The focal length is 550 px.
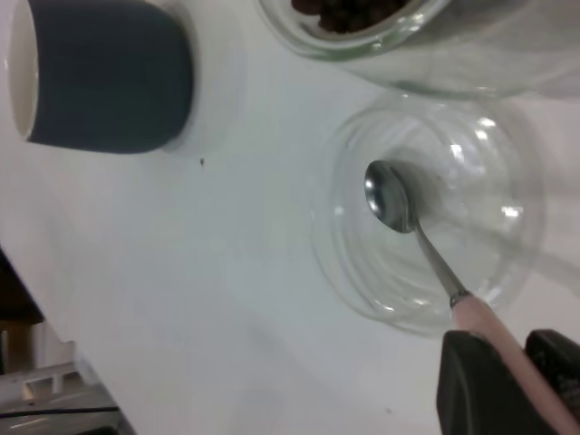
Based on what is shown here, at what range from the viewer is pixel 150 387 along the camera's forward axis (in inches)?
16.17

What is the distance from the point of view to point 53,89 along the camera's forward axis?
0.286 meters

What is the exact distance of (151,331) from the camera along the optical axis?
0.400m

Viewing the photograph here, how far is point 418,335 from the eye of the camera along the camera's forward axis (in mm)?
205

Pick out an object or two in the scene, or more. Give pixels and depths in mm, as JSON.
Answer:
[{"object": "lid", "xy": [490, 163], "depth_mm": 174}]

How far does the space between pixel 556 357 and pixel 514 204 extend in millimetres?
69

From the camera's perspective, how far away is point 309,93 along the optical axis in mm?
238

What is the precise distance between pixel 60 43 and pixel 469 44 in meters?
0.208

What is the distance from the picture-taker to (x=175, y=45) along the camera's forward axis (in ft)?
1.046

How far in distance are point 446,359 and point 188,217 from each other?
236 millimetres

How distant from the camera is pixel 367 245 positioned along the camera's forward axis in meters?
0.219

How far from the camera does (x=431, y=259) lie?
0.618ft

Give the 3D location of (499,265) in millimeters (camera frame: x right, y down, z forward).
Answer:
(68, 14, 176)

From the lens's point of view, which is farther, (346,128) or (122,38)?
(122,38)

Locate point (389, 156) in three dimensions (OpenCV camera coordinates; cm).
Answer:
(3.9, -2.5, 20.6)

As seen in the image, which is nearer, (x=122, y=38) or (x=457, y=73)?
(x=457, y=73)

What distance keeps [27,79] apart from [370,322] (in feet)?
0.809

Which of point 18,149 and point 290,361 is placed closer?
point 290,361
